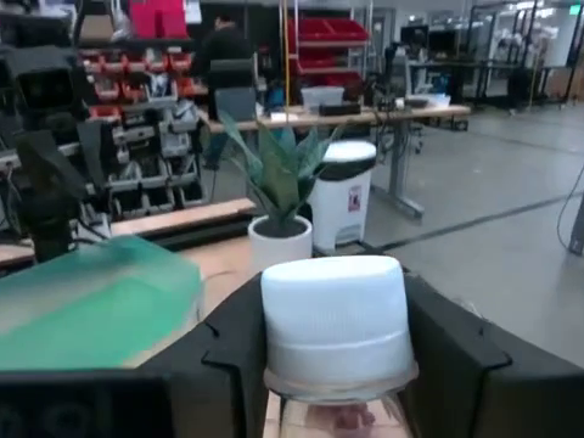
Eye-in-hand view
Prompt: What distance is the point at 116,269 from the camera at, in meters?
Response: Roughly 0.594 meters from the viewpoint.

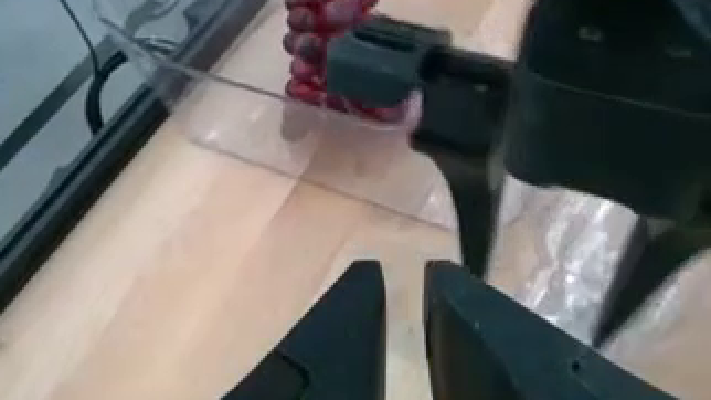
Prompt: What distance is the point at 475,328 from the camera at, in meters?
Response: Roughly 0.081 meters from the viewpoint.

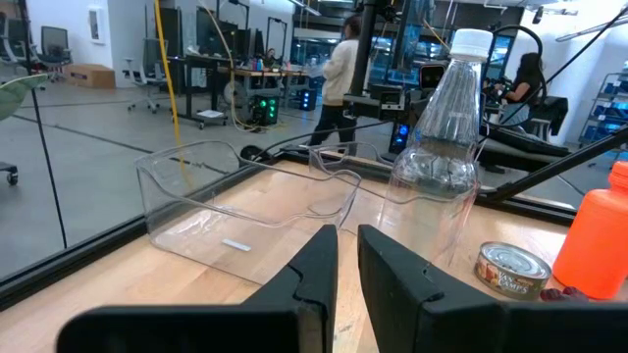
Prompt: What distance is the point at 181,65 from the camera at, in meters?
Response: Roughly 4.702 meters from the viewpoint.

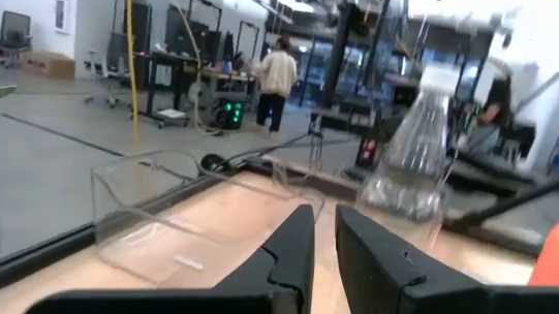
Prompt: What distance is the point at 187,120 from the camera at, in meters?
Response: Roughly 4.964 meters from the viewpoint.

